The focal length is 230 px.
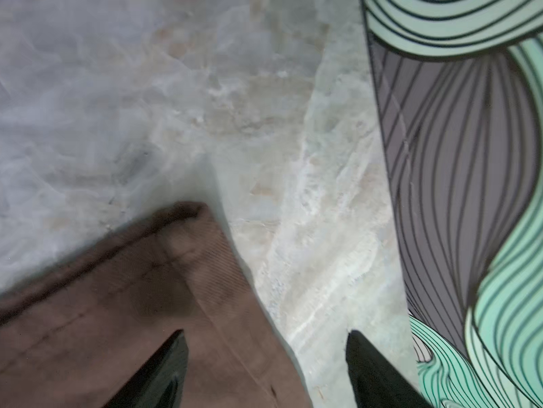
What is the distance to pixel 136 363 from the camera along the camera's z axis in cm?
10.2

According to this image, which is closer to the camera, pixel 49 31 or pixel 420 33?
pixel 49 31

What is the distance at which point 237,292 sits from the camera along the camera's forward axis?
0.125m

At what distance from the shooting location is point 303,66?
116mm

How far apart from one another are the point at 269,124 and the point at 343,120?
0.054 m

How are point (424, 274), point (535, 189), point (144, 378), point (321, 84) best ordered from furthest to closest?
1. point (424, 274)
2. point (535, 189)
3. point (321, 84)
4. point (144, 378)

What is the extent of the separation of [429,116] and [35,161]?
212mm

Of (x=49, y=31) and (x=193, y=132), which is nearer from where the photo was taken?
(x=49, y=31)

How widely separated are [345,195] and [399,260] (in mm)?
125

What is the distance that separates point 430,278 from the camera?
0.261m

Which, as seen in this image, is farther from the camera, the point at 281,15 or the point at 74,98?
the point at 281,15

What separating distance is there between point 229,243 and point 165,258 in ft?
0.103

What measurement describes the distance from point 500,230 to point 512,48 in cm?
12.0

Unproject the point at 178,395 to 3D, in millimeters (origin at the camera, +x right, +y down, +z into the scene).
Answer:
(-34, 65, 80)

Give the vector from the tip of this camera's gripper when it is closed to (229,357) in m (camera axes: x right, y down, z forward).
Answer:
(-0.022, 0.033, 0.041)

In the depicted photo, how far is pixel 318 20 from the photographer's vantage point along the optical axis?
0.115 meters

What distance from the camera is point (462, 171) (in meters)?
0.171

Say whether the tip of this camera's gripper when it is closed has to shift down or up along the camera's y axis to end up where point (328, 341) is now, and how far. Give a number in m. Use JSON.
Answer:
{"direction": "down", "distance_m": 0.058}

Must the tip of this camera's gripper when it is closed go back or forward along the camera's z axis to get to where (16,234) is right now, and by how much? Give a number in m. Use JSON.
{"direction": "back", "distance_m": 0.022}

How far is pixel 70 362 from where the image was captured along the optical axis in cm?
8.7

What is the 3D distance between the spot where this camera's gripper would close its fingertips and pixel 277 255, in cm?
5.1

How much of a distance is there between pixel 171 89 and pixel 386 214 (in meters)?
0.184

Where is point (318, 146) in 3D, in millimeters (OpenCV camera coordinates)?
(27, -31, 135)

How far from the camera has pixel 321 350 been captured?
0.629 ft

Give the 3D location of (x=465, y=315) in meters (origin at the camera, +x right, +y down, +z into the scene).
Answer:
(0.218, 0.117, 0.258)

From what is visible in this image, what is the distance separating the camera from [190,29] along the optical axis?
8.5 centimetres

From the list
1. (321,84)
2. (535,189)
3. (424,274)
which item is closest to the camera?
(321,84)
